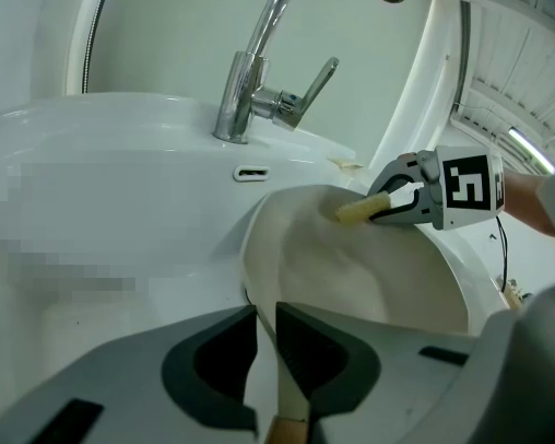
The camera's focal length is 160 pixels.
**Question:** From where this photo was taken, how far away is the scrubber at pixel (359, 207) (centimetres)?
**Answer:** 25.7 cm.

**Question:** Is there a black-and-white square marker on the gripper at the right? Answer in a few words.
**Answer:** Yes, there is.

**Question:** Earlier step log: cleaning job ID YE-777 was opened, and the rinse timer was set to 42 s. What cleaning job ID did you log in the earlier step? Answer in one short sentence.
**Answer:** The cleaning job ID was YE-777.

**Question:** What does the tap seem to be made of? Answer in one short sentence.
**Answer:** It seems to be made of shiny chromed metal.

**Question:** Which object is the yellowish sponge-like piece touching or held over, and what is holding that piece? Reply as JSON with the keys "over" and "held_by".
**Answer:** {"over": "the cream-coloured dish", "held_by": "the gripper on the right with the black-and-white marker"}

